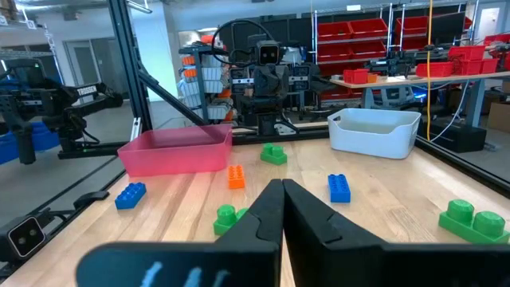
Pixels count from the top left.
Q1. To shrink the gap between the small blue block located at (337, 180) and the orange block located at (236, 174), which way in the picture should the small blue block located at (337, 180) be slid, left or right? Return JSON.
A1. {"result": "left"}

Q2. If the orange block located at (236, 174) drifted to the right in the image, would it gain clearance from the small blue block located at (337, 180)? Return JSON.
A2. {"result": "no"}

